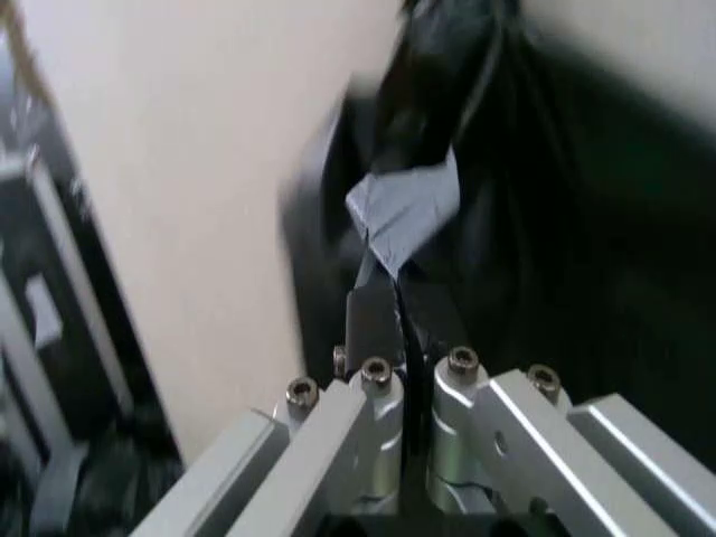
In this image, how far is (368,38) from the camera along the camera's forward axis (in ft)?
0.892

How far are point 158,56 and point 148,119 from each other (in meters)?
0.072

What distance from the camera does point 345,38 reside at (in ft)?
0.926

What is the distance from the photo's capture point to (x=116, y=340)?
929 mm

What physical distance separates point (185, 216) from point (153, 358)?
11.44 inches

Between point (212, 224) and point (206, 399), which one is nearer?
point (212, 224)

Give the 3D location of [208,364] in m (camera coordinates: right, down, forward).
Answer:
(-0.220, 0.107, 0.545)

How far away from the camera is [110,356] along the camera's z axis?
36.14 inches

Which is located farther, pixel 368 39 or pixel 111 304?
pixel 111 304

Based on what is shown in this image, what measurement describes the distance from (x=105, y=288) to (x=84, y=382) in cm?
17.9

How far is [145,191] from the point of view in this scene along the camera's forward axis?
1.676 ft

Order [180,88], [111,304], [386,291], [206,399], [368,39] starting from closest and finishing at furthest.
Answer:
[386,291] → [368,39] → [180,88] → [206,399] → [111,304]

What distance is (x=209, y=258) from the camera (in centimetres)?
46.8

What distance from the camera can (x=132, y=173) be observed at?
20.46 inches

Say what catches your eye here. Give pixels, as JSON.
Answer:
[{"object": "garbage bag", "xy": [407, 214]}]

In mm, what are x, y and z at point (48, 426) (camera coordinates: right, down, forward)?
(-665, 256, 778)

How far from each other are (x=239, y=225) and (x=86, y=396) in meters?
0.735

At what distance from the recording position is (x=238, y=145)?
382 millimetres
